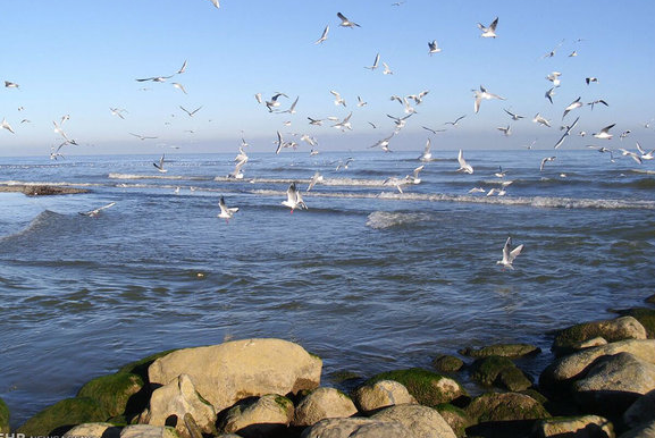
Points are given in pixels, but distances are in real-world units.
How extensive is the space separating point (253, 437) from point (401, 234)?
12.3 metres

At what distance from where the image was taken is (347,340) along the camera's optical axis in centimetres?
793

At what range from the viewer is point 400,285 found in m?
11.0

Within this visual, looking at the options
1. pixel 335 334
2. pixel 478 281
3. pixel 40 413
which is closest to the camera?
pixel 40 413

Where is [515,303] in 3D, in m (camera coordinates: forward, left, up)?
(9.81, -3.32, -1.49)

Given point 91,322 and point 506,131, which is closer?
point 91,322

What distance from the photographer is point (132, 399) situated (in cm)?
595

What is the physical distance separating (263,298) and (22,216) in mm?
16390

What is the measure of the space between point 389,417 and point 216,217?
1793cm

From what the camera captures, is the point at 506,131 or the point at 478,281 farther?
the point at 506,131

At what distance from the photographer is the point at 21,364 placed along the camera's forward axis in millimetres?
6976

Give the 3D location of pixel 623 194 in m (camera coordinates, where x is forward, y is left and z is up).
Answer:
(27.20, -14.46, 1.19)

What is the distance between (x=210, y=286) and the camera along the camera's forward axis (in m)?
10.9

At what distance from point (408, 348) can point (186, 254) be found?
7936mm

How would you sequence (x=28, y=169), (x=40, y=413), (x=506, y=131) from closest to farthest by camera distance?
1. (x=40, y=413)
2. (x=506, y=131)
3. (x=28, y=169)

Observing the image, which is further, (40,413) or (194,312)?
(194,312)

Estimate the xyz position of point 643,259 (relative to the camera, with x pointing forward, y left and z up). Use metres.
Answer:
(13.04, -7.38, -0.94)

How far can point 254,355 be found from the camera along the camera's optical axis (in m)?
6.09

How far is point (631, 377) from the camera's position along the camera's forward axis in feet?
19.1

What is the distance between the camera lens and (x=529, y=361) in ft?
23.9

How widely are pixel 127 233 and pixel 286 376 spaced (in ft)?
43.0

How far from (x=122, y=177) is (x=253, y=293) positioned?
42956 mm

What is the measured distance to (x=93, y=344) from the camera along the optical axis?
7675mm
